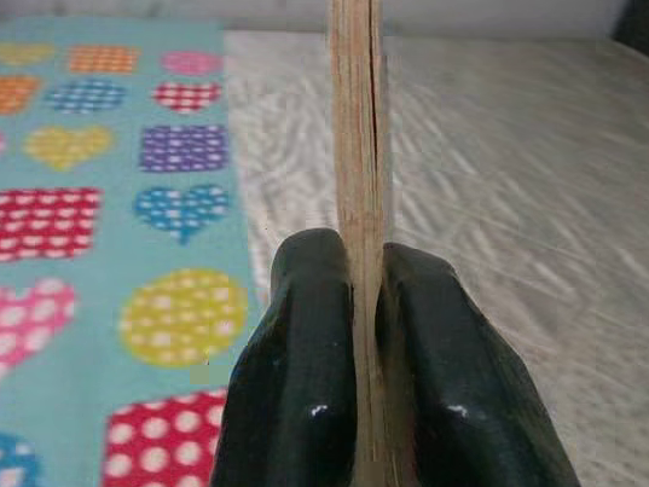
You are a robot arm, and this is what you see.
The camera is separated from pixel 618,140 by 39 inches.
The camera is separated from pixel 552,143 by 37 inches.
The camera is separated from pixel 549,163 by 34 inches.
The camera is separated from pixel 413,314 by 3 inches.
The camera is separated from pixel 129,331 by 20 inches.
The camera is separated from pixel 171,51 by 42 inches.
